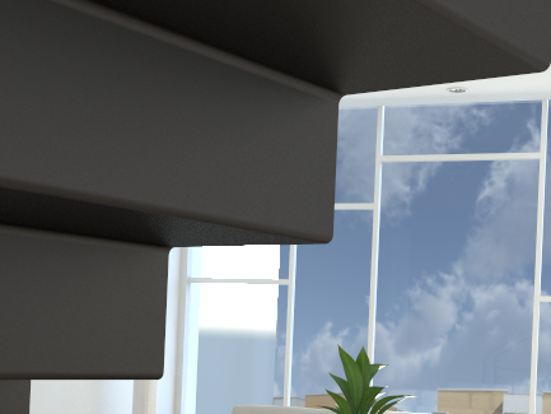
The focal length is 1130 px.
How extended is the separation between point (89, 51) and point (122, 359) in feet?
1.58

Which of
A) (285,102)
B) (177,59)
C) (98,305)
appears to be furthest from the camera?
(98,305)

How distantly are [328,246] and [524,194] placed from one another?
4.14ft

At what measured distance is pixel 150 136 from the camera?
1035mm

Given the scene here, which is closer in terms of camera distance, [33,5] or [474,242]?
[33,5]

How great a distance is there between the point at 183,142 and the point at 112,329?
345mm

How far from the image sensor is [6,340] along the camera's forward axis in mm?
1195

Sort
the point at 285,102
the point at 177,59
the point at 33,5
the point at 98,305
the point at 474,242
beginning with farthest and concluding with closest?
the point at 474,242, the point at 98,305, the point at 285,102, the point at 177,59, the point at 33,5

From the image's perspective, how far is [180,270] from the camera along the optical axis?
24.8 feet

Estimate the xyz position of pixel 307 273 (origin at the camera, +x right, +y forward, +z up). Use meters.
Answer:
(0.21, 7.33, -0.43)

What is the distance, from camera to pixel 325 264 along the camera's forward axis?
730 cm

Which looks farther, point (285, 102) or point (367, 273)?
point (367, 273)

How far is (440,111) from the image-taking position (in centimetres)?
718

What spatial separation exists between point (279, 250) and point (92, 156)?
645cm

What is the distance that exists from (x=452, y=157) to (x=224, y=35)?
6136mm

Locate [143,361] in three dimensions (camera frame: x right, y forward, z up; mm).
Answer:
(-163, 1371, -188)

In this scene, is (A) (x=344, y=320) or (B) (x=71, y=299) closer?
(B) (x=71, y=299)

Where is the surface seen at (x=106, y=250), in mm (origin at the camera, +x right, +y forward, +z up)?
(-200, 1327, -51)

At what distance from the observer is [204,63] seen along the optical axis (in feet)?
3.62

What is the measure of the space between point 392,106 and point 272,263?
49.4 inches

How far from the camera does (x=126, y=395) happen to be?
6.81 meters

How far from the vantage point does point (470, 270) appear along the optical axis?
6.99 m

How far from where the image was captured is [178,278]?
7551 millimetres
